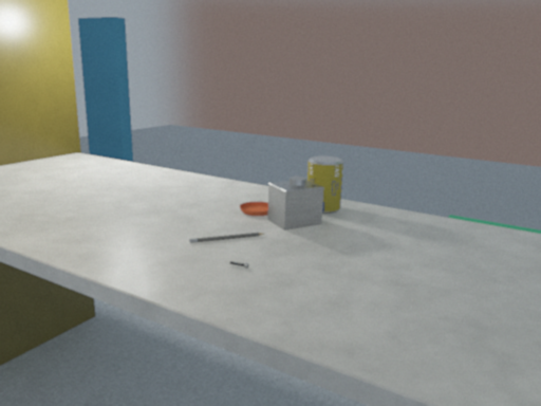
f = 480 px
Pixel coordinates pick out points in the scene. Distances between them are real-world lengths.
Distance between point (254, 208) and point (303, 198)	15.3cm
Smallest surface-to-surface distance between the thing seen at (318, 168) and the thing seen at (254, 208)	7.1cm
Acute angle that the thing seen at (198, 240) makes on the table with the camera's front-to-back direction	70°
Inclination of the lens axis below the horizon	16°
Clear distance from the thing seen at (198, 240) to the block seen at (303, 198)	4.6cm
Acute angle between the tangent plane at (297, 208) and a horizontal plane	90°
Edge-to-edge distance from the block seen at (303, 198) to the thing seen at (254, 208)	2.0cm
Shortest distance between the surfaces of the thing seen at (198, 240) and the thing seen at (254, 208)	10.6cm
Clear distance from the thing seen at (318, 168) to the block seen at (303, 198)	2.7cm
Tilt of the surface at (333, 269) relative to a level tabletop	0°
